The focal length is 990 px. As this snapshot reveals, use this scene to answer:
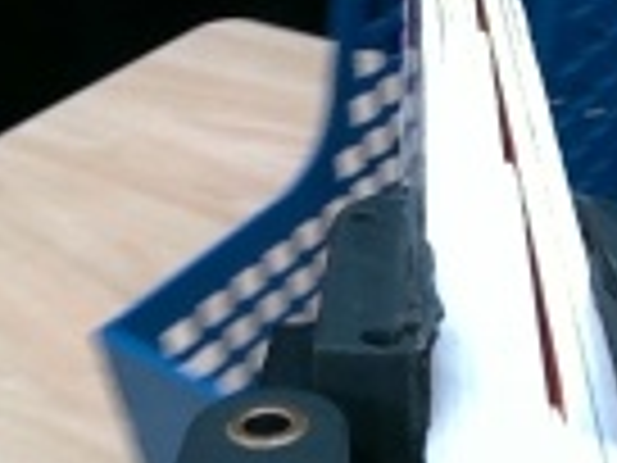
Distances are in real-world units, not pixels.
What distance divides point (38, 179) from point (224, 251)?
26.2 centimetres

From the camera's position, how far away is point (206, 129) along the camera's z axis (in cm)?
60.5

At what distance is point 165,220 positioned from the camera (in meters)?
0.528

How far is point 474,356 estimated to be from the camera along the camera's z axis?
89 mm

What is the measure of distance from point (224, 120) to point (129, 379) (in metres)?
0.312

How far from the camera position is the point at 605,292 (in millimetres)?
91

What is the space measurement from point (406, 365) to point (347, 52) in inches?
11.89

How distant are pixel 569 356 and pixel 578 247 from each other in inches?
0.84

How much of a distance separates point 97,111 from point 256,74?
0.338 ft

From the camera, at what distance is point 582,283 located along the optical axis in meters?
0.098

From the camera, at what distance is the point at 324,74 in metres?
0.641

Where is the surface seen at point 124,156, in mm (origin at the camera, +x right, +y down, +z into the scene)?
(-105, -43, 590)

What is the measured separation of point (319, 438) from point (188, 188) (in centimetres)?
48.7

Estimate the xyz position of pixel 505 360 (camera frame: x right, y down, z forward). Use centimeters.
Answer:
(1.8, 1.2, 8.9)

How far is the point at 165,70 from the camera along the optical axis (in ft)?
2.226

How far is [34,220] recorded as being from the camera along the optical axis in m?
0.545

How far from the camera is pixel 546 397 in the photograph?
0.277 feet

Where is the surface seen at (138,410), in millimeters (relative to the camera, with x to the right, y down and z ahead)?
(-54, 58, 325)
